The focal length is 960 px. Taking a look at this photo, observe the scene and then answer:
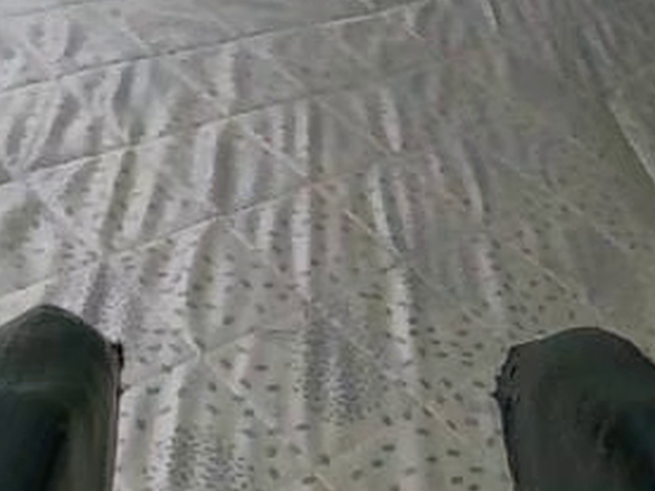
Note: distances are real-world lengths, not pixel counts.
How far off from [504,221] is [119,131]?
1.009 ft

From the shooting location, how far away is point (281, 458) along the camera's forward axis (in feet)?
1.775

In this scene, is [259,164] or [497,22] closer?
[259,164]

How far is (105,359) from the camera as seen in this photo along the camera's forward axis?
8.8 cm

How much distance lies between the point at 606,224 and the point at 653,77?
0.289 m

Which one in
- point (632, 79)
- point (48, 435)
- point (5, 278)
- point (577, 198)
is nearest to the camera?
point (48, 435)

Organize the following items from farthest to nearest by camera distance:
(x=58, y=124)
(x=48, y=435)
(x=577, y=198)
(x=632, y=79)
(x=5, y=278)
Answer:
1. (x=632, y=79)
2. (x=577, y=198)
3. (x=58, y=124)
4. (x=5, y=278)
5. (x=48, y=435)

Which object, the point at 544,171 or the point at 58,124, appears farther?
the point at 544,171

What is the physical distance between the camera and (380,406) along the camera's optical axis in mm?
593

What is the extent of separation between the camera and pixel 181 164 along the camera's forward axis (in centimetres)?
71.6

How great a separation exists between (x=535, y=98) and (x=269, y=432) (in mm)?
511

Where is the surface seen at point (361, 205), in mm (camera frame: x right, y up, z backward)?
(25, 29, -742)

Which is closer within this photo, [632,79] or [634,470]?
[634,470]

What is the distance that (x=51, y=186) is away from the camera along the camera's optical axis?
0.659m

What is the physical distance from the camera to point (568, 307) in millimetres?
725

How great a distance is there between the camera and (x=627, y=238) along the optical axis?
815 mm

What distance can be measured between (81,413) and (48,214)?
1.922 feet

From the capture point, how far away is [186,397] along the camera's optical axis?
0.553m

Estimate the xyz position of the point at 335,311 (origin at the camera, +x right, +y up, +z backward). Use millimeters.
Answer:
(5, -46, -646)

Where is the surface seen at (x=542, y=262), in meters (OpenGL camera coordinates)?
(0.162, -0.015, -0.755)

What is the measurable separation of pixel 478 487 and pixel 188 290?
0.217 m

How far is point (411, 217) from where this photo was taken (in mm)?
749

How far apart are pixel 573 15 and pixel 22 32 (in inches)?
23.84
